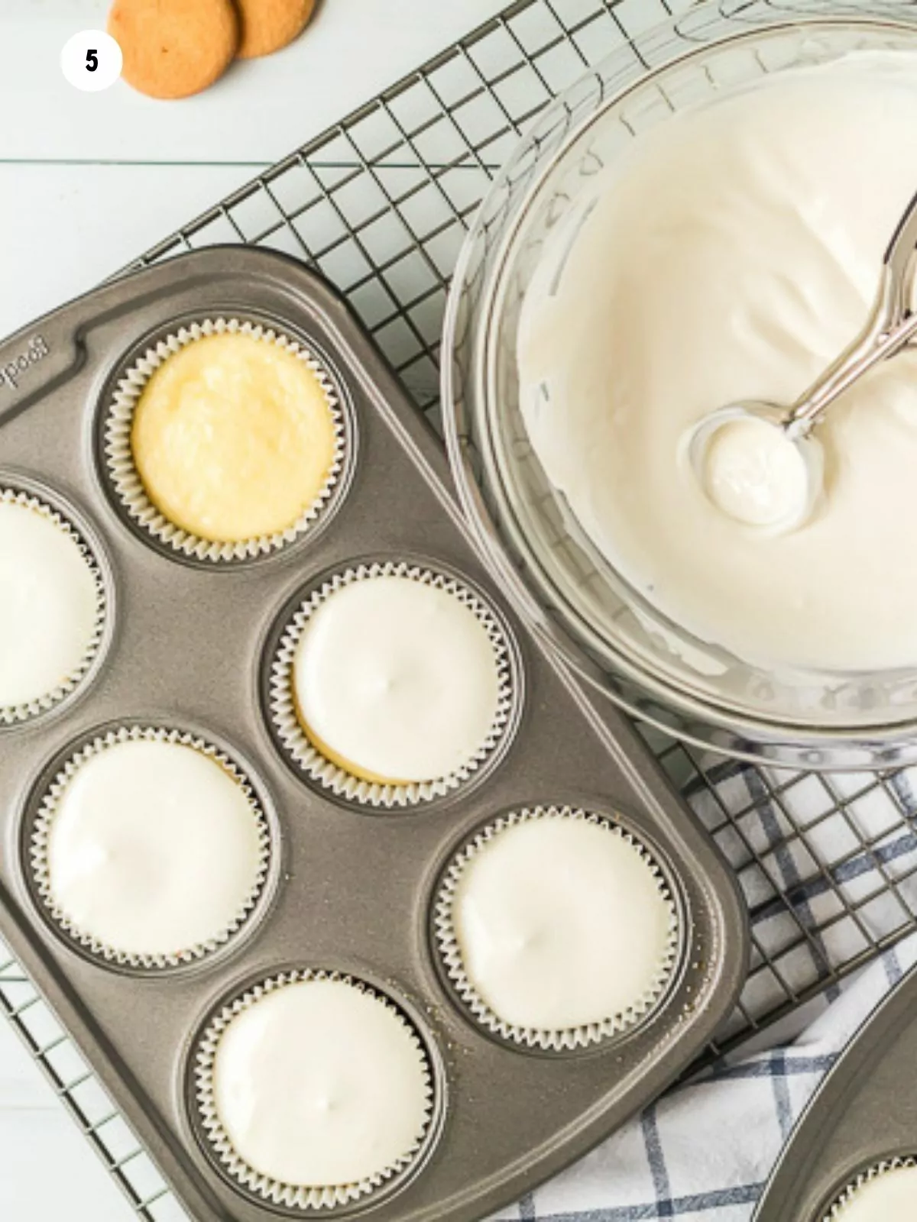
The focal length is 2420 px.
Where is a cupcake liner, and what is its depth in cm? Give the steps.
Pixel: (332, 769)
Opposite edges: (295, 761), (493, 615)
Size in the image = √((493 - 295)² + (761 - 615)²) = 246 px
Real size ≈ 6.8 cm
Depth = focal length × real size / size in the image = 2420 × 6.8 / 246 = 66.9 cm
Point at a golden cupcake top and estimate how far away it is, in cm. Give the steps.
Pixel: (234, 439)
Opposite edges: (234, 541), (236, 331)
Size in the image = √((236 - 234)² + (541 - 331)²) = 210 px
Real size ≈ 5.8 cm
Depth = focal length × real size / size in the image = 2420 × 5.8 / 210 = 66.8 cm
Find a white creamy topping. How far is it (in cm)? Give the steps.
Pixel: (153, 848)
Opposite edges: (150, 741), (156, 953)
Size in the image = √((156 - 150)² + (953 - 741)²) = 212 px
Real size ≈ 5.9 cm
Depth = focal length × real size / size in the image = 2420 × 5.9 / 212 = 67.3 cm
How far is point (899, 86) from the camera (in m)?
0.574
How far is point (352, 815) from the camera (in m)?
0.667
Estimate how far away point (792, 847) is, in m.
0.693
